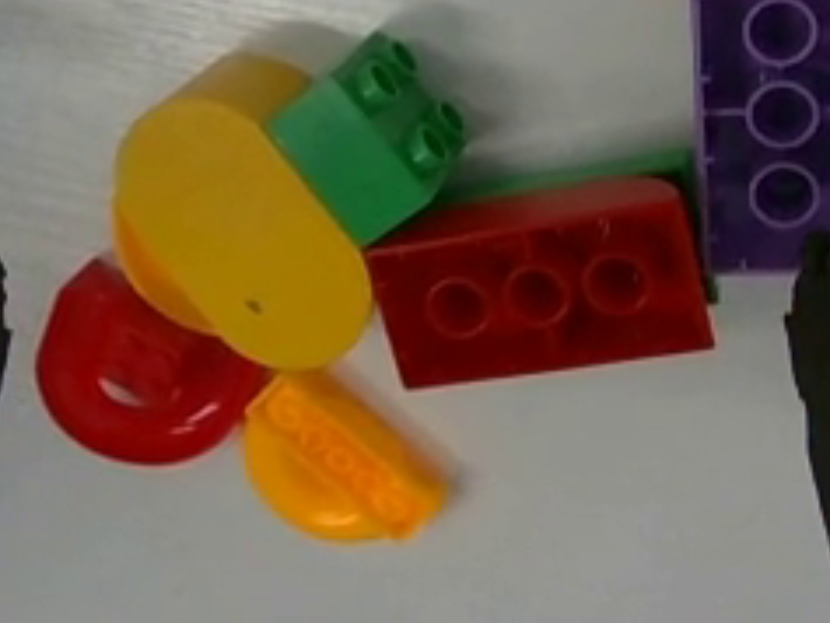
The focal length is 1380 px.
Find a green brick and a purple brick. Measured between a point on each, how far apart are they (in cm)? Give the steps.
Green brick: at (369, 138), depth ≈ 26.5 cm
Purple brick: at (782, 68), depth ≈ 25.4 cm
Offset across the image ≈ 7.8 cm
Depth offset = 26.5 − 25.4 = 1.1 cm
Distance = √(offset across the image² + depth offset²) = √(7.8² + 1.1²) = 7.9 cm
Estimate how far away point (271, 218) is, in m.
0.275
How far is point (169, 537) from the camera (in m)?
0.347
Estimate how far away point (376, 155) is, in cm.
26.6
